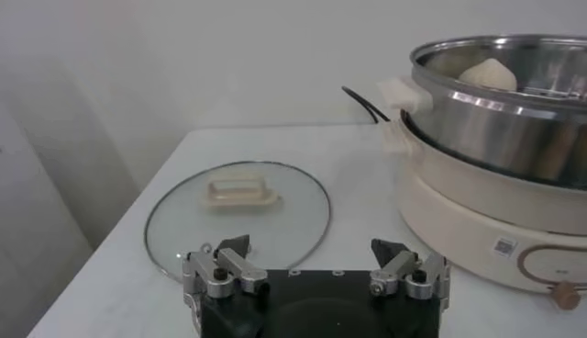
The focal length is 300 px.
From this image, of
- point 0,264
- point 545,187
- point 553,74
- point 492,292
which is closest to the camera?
point 545,187

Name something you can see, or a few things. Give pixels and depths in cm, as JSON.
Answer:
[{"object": "steamer", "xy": [514, 119], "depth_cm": 23.9}]

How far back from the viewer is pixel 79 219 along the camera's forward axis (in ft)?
3.07

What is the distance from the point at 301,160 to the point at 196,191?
7.99 inches

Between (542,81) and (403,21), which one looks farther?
(403,21)

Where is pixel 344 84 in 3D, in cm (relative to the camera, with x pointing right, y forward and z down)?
(10.8, 66.2, -18.9)

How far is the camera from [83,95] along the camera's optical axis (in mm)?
708

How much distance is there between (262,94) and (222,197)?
322 mm

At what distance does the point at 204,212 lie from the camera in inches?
18.28

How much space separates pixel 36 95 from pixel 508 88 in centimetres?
96.2

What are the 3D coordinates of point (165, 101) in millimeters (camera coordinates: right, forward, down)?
(-305, 706, -161)

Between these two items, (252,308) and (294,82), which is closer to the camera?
(252,308)

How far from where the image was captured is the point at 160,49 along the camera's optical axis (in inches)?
25.34

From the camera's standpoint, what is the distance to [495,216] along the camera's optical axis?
289mm

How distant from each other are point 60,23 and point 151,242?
21.37 inches

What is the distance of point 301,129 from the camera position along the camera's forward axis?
705mm

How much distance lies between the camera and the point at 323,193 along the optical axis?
49.3cm

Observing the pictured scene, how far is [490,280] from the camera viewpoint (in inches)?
13.34
